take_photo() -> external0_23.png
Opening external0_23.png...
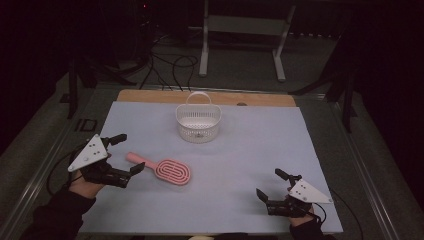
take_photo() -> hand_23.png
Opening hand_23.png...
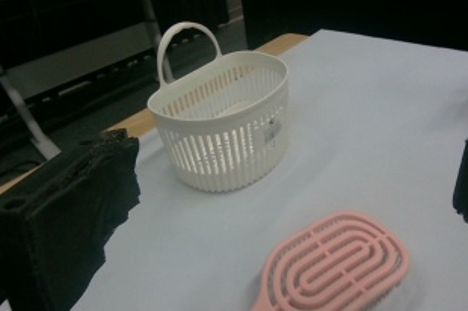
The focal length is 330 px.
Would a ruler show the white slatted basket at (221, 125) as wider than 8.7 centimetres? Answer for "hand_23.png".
Yes.
